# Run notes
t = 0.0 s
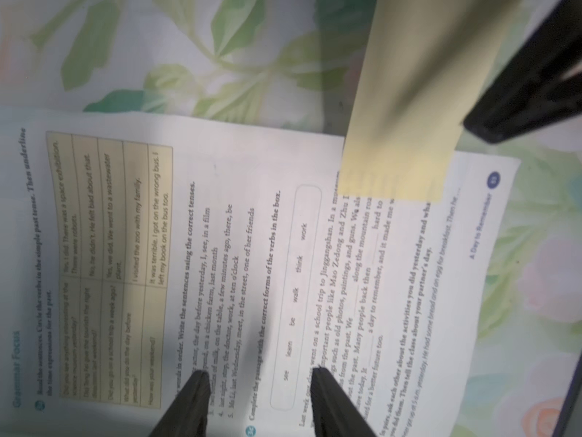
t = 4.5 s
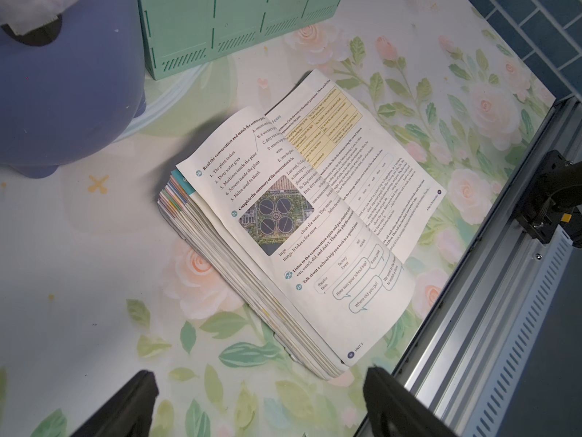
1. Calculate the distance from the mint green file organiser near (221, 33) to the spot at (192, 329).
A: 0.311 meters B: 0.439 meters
A
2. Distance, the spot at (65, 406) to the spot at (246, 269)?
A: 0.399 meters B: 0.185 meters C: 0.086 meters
B
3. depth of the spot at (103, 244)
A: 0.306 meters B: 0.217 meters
B
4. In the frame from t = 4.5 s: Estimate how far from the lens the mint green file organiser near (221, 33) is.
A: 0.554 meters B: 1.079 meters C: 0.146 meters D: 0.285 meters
D
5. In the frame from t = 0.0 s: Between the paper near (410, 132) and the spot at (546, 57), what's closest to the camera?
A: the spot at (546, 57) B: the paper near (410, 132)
A
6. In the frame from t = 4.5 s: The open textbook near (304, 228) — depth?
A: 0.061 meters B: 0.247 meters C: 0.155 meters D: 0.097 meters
B
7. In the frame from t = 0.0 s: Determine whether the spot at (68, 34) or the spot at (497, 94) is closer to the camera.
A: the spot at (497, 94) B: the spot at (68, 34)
A
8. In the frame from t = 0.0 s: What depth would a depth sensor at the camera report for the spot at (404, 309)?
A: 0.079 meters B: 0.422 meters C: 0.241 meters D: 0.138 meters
D
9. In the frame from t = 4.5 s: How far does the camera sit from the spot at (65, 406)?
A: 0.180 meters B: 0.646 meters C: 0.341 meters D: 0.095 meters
A
